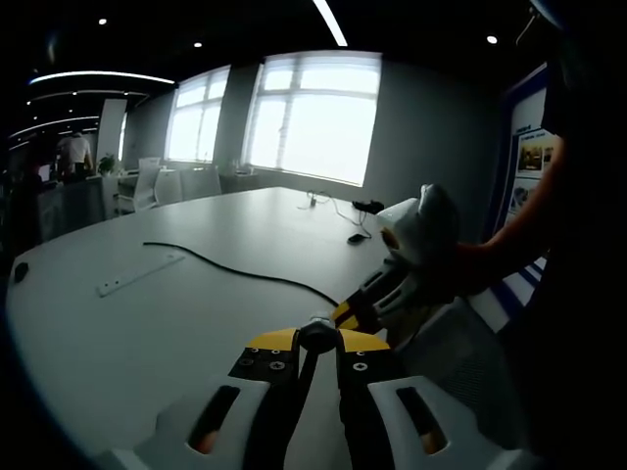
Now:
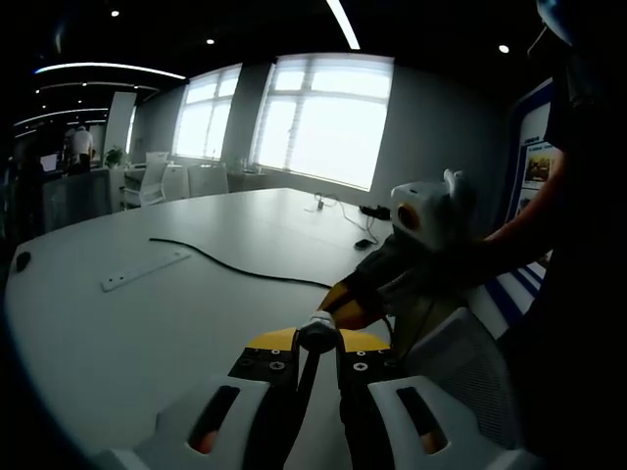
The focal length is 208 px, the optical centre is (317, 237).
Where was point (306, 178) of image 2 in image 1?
[298, 176]
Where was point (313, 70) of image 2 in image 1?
[302, 69]
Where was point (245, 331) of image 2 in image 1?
[241, 330]
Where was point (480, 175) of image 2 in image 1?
[472, 167]
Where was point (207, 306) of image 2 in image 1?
[202, 307]
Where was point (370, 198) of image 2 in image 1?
[363, 193]
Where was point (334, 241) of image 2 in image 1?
[327, 237]
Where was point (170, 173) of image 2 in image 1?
[163, 178]
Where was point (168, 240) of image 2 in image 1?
[162, 243]
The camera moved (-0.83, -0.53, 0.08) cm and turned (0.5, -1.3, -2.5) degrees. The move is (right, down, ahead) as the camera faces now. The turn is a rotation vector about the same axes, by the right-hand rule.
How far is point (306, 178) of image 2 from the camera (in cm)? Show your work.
In image 1: (298, 176)
Lens distortion: small
With the camera's turn undone = (298, 176) rotated by (-0.5, 1.3, 2.5) degrees = (305, 177)
Shift in x = 305 - 306 = -1 px, too small to triangulate
Estimated depth ≈ 256.2 cm
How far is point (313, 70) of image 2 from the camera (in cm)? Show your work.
In image 1: (302, 69)
Lens distortion: too large to triangulate
Estimated depth ≈ 227.6 cm
